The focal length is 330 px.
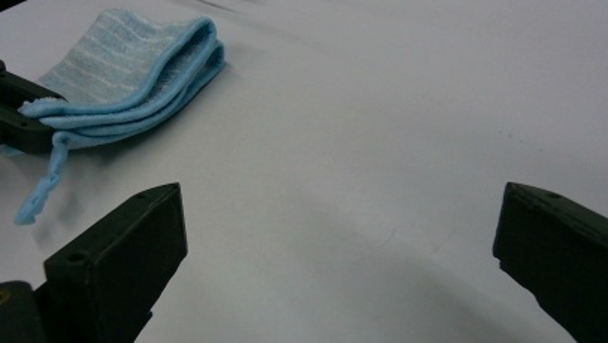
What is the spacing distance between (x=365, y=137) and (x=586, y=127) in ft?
0.35

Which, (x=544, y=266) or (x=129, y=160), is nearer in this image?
(x=544, y=266)

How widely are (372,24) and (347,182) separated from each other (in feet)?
0.49

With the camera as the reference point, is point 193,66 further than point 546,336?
Yes

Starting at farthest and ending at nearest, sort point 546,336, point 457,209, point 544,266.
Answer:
point 457,209
point 546,336
point 544,266

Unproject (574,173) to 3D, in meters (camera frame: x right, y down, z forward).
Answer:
(0.121, 0.001, 0.143)

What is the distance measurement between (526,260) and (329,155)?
0.11 m

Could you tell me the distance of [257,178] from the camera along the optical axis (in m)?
0.18

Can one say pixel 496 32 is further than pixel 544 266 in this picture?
Yes

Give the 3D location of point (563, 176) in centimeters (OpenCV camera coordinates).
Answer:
(11.7, 0.2, 14.3)

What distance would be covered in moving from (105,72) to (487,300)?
0.28m

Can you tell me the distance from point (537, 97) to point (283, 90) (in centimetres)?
15.1

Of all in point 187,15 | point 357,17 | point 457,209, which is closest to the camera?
point 457,209

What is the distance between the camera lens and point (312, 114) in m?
0.20

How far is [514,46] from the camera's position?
0.664 feet

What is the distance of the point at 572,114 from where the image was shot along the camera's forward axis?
16.2 cm

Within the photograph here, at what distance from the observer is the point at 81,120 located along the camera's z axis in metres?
0.18

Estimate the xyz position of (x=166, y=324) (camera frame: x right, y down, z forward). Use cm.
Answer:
(-5.9, 6.6, 14.0)

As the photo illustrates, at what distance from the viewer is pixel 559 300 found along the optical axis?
0.07 meters

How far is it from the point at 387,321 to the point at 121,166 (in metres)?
0.18

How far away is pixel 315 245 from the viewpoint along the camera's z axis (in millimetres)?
148

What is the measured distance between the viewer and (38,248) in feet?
0.60

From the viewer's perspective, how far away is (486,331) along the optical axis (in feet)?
0.37
